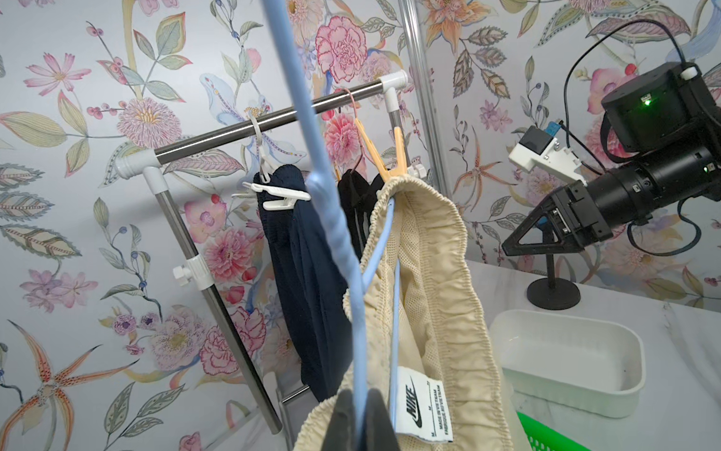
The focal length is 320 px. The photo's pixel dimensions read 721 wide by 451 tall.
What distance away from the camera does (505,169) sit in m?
0.906

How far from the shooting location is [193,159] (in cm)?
65.5

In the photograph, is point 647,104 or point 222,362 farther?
point 222,362

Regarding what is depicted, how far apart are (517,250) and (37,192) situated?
729 millimetres

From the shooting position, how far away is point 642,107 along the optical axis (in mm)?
303

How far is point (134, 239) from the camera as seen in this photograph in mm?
605

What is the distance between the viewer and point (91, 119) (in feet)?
1.816

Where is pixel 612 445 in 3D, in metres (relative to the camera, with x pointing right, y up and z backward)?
(0.377, -0.308, -0.471)

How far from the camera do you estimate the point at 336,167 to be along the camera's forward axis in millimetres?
866

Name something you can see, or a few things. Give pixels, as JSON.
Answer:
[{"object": "blue hanger", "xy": [339, 246]}]

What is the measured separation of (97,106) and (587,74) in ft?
3.152

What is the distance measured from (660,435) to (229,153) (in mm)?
880

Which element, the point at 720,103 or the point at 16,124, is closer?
the point at 16,124

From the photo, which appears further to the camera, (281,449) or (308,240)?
(281,449)

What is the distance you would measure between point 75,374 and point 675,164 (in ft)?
2.979

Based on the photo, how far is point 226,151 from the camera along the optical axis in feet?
2.275

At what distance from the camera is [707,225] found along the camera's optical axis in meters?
0.627

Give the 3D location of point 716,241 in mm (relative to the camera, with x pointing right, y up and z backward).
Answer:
(702, -29, -624)
